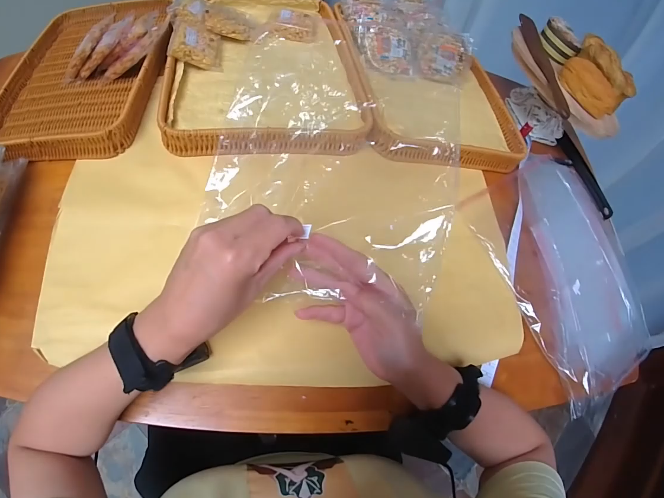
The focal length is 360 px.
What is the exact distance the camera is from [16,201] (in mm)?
315

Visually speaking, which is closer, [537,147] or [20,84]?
[20,84]

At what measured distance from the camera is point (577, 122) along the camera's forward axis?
0.410 metres

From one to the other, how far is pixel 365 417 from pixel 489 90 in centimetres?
51.6

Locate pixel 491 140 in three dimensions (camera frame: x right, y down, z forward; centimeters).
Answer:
(24.1, -15.9, 48.4)

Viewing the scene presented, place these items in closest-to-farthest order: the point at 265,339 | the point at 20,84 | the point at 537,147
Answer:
the point at 265,339
the point at 20,84
the point at 537,147

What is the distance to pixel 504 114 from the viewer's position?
49.9 cm

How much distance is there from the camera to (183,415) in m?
0.283

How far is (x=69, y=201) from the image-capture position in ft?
1.043

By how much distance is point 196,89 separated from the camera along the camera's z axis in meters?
0.419

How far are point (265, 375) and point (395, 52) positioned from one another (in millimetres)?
472

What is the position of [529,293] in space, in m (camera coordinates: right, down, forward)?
(0.254, 0.050, 0.409)

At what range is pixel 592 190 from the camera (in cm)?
52.4

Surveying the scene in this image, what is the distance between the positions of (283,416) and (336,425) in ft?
0.169

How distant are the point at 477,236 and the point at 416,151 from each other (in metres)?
0.125

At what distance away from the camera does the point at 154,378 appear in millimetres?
213

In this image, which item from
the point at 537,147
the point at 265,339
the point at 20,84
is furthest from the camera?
the point at 537,147

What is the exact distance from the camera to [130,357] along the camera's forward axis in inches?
8.27

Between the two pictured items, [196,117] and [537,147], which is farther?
[537,147]

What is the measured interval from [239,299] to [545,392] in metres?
0.378

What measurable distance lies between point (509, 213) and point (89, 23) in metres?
0.752

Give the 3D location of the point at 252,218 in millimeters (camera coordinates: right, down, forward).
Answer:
(-53, -21, 238)
